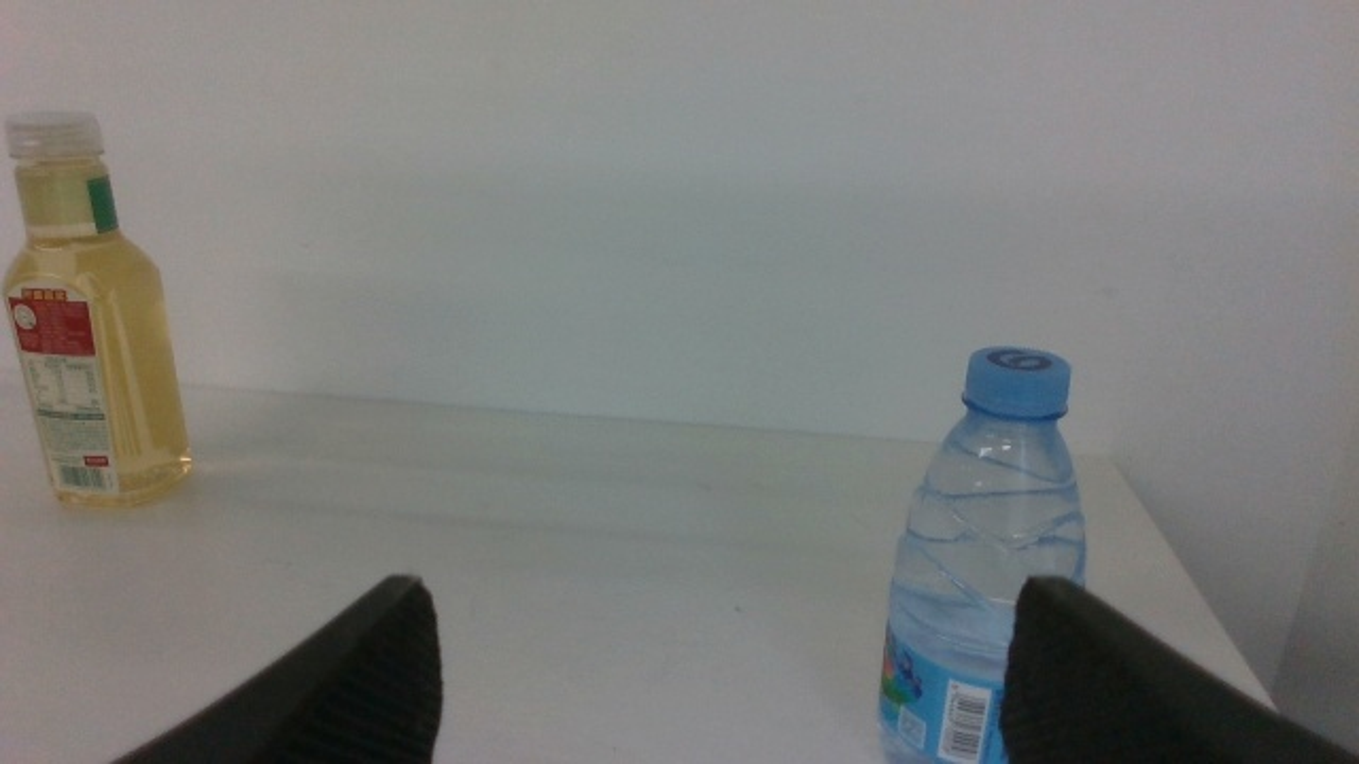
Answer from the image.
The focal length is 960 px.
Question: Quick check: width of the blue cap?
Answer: 31 mm

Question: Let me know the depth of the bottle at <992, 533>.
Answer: 313 mm

